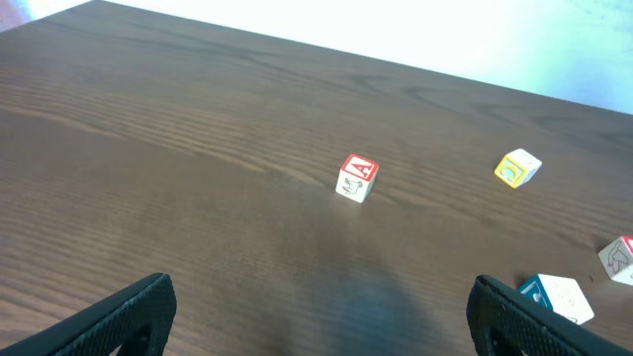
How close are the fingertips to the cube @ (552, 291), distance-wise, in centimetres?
Approx. 23.6 cm.
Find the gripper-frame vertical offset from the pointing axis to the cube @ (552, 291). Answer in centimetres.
Down: 11.0 cm.
